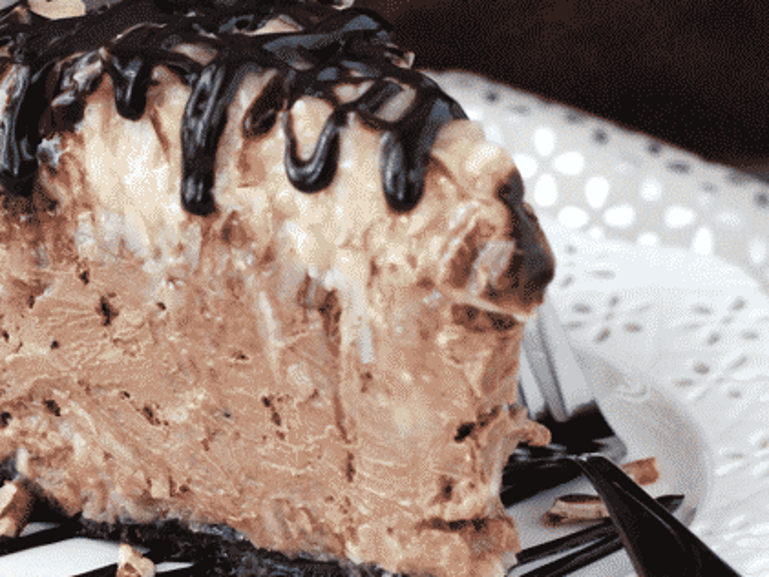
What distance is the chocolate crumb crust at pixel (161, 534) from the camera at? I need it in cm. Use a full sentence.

The range from the camera to the chocolate crumb crust at pixel (161, 534) is 45.1 cm.

